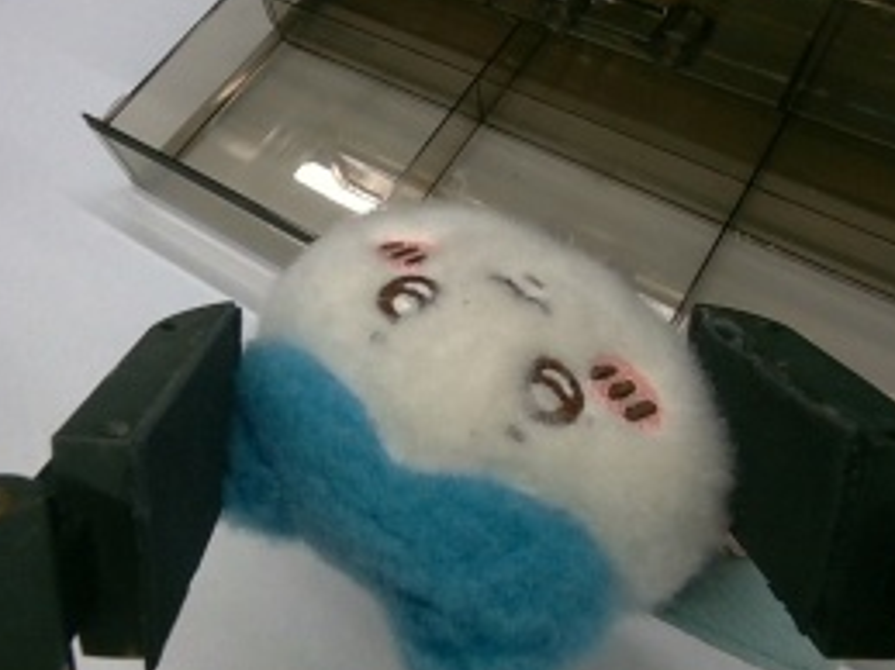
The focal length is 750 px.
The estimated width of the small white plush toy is 5.3 cm.
